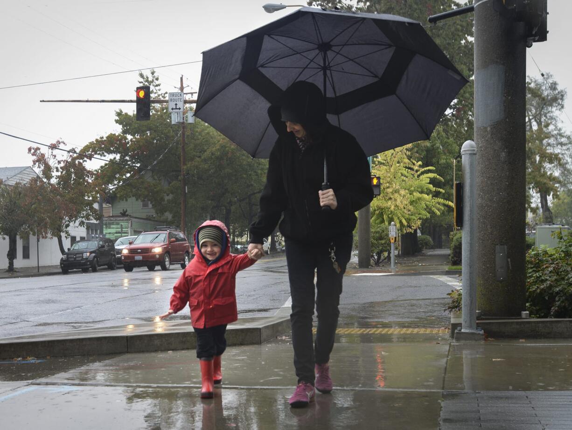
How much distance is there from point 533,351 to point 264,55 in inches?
132

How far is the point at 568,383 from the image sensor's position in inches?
183

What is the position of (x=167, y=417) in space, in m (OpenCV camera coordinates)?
(-0.67, 1.14, 3.97)

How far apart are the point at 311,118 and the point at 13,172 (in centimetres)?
4352

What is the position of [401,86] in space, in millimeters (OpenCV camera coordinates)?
(909, -1014, 5566)

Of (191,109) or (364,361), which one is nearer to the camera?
(364,361)

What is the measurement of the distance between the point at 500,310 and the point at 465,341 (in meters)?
0.59

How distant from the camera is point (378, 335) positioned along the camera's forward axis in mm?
7762

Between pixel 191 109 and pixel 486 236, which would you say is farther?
pixel 191 109

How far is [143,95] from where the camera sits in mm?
24547

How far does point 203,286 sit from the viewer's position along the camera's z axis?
4691mm

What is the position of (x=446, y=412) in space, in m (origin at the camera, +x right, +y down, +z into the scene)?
(0.90, 1.11, 3.96)

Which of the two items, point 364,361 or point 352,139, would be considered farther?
point 364,361

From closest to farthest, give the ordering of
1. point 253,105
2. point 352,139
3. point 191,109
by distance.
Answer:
point 352,139 < point 253,105 < point 191,109

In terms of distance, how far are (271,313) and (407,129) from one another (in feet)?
16.5

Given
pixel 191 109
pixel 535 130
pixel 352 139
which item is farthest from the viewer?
pixel 535 130

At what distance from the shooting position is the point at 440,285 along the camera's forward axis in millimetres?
16016

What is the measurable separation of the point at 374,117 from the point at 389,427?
2841mm

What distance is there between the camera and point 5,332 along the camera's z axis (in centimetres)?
921

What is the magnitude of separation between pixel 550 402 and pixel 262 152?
303 centimetres

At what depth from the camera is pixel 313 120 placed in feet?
14.3

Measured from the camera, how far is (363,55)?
5.31m

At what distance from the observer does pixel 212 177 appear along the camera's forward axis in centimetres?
5675
